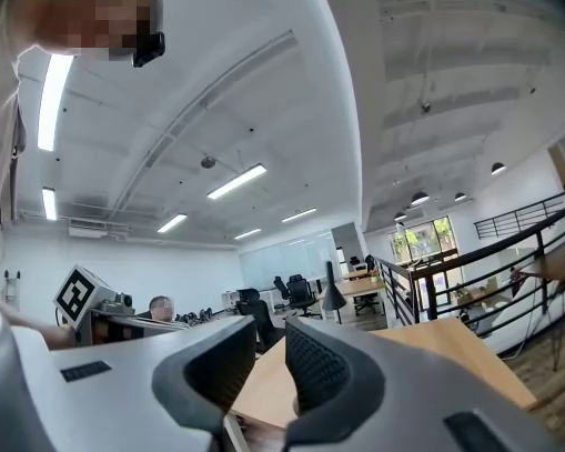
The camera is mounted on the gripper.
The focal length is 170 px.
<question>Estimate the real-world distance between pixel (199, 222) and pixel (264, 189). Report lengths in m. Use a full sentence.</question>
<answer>The segment joining pixel (199, 222) and pixel (264, 189) has a length of 2.87 m.</answer>
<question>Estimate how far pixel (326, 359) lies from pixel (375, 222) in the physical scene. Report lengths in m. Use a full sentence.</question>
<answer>The distance separating pixel (375, 222) and pixel (326, 359) is roughly 7.27 m.</answer>
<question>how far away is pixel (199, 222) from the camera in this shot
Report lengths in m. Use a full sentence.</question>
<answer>From where the picture was taken, pixel (199, 222) is about 5.71 m away.</answer>
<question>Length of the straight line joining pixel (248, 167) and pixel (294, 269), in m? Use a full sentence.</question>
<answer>In the real scene, pixel (248, 167) and pixel (294, 269) are separated by 3.79 m, point to point.</answer>
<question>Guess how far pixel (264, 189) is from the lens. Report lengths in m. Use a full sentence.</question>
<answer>The estimated depth of pixel (264, 189) from the camera is 4.76 m.</answer>
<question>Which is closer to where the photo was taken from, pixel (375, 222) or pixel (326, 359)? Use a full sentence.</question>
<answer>Of the two, pixel (375, 222) and pixel (326, 359), the one nearest the camera is pixel (326, 359).</answer>
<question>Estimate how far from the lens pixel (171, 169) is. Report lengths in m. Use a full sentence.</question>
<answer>From the viewpoint of this photo, pixel (171, 169) is 2.95 m away.</answer>
